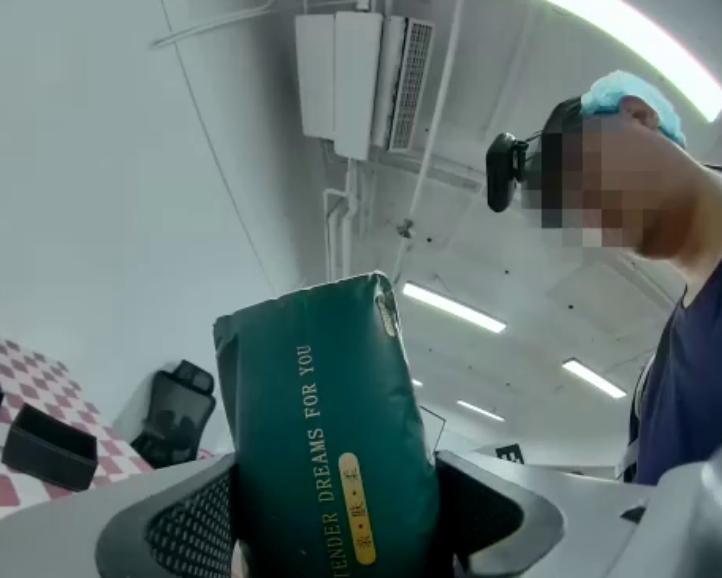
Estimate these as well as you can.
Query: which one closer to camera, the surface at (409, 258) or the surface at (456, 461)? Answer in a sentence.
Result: It's the surface at (456, 461).
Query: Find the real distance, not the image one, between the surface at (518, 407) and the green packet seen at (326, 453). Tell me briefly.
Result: About 6.66 metres.
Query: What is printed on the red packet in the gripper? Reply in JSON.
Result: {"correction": "The packet in the gripper is green, not red.", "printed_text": "TENDER DREAMS FOR YOU, plus Chinese characters on a gold label"}
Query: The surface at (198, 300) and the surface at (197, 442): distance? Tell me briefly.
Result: Approximately 1.02 metres.
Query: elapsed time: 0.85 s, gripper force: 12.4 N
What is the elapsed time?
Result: The elapsed time is 0.85 s.
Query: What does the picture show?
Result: A gripper holds a green packet in a white room, with a person in a blue hair cover at the right and a checked cloth and a black chair at the left.
